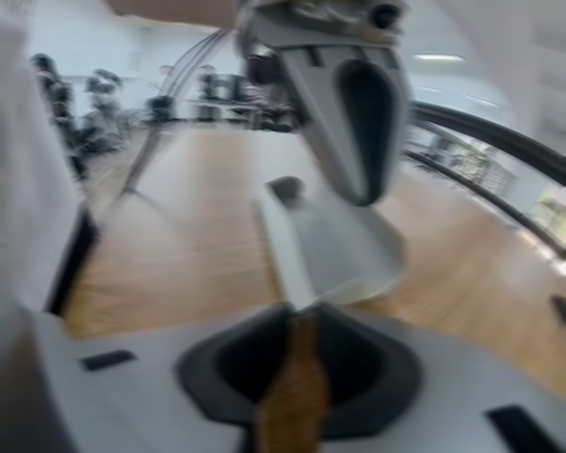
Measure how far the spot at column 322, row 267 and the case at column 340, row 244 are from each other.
3.5 centimeters.
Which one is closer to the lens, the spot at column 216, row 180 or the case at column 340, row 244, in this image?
The case at column 340, row 244.
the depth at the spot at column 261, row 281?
13.3 centimeters.
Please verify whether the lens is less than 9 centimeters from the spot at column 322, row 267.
No.
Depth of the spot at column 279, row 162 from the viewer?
35.1 centimeters.
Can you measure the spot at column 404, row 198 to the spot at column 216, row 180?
33.4 centimeters.
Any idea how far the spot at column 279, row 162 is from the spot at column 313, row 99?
28.8 centimeters.
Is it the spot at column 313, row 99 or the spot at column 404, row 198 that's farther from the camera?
The spot at column 404, row 198.
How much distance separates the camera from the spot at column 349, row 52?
7.4 centimeters.
